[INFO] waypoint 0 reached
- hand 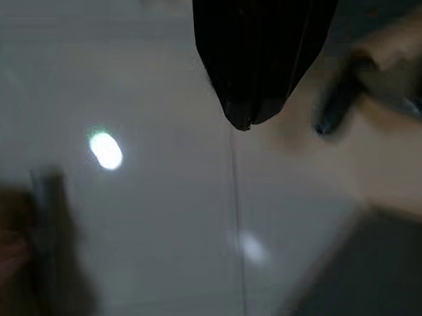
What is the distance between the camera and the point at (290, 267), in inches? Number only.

34.6

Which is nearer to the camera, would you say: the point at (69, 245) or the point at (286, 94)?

point at (286, 94)

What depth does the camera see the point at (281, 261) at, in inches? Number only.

34.4

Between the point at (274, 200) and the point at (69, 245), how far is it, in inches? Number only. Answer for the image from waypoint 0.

21.0

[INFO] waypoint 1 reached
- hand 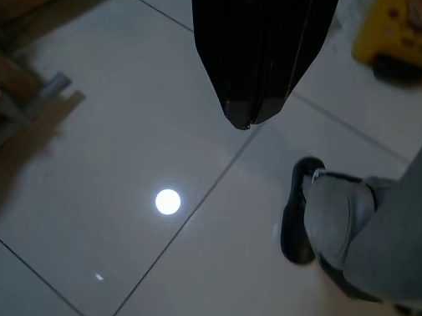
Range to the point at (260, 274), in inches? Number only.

23.9

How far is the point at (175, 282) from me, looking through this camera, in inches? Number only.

23.8

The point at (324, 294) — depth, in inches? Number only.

23.2

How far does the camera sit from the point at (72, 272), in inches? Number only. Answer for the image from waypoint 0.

32.4

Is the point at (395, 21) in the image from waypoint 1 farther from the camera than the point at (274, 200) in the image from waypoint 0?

Nope

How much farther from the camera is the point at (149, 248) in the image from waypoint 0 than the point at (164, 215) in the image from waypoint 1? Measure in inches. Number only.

7.9

